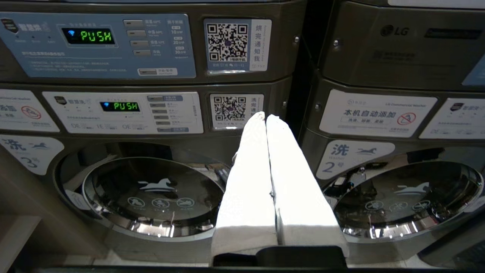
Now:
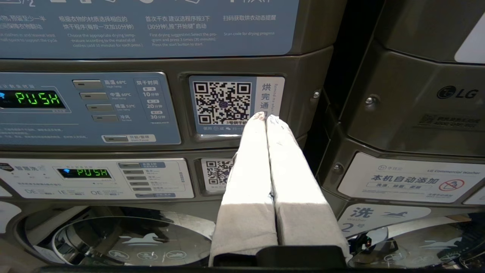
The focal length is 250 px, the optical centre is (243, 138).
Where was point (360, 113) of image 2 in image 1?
[330, 54]
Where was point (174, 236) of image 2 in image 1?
[185, 180]
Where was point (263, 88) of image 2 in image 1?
[256, 29]
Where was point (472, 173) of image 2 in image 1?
[420, 105]
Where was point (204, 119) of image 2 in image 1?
[214, 56]
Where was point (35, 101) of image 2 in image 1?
[93, 39]
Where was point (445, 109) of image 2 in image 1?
[389, 46]
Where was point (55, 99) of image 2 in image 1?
[108, 36]
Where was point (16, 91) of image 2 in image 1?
[82, 29]
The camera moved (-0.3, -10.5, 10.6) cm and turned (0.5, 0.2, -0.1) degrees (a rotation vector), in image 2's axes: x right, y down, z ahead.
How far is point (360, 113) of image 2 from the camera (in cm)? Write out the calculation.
Match in image 1: (330, 54)
Lens distortion: small
With the camera's turn undone = (330, 54) rotated by (-0.5, -0.2, 0.1) degrees = (329, 57)
Parallax in y = 57 - 113 = -56 px
Pixels from centre = 57 - 138 = -81 px
Depth = (focal length * move down - pixels from centre * move ahead) / parallax = (250 * (-10.5) - (-81) * 10.6) / (-56) = (-2625 - (-858.6)) / (-56) = -1766.4 / (-56) = 31.5 cm
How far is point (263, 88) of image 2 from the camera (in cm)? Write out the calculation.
Match in image 1: (256, 29)
Lens distortion: small
With the camera's turn undone = (256, 29) rotated by (-0.5, -0.2, 0.1) degrees = (255, 32)
Parallax in y = 32 - 88 = -56 px
Pixels from centre = 32 - 138 = -106 px
Depth = (focal length * move down - pixels from centre * move ahead) / parallax = (250 * (-10.5) - (-106) * 10.6) / (-56) = (-2625 - (-1123.6)) / (-56) = -1501.4 / (-56) = 26.8 cm
